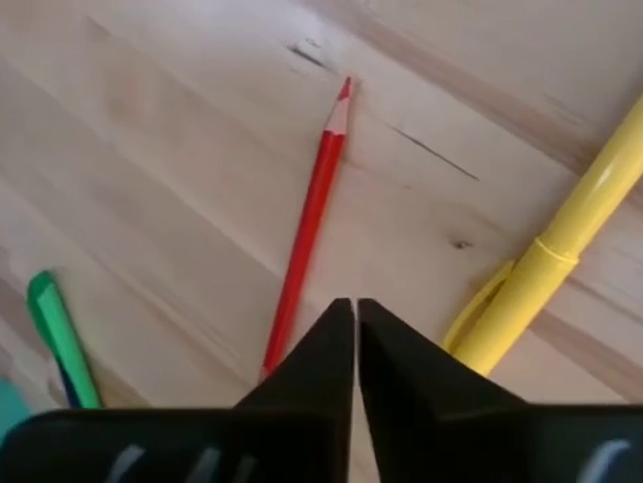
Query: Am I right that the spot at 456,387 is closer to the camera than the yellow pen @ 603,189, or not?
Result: yes
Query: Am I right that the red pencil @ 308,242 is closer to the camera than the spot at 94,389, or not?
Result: yes
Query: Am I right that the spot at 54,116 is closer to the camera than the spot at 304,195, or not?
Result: no
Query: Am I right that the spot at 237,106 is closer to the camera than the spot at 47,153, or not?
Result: yes
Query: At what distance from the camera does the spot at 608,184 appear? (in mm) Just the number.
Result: 103
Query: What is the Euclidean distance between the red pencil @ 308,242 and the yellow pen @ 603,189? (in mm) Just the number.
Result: 88
